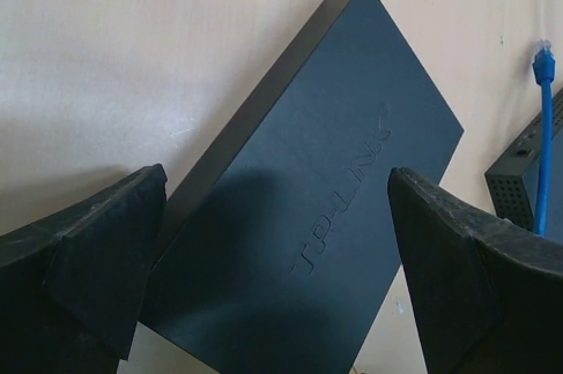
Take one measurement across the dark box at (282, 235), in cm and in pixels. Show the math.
True size ≈ 15.4 cm
Edges: (218, 369), (389, 15)
Apparent size = √((389 - 218)² + (369 - 15)²) = 393 px
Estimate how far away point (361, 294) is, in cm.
18.3
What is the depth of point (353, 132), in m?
0.184
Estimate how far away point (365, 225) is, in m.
0.187
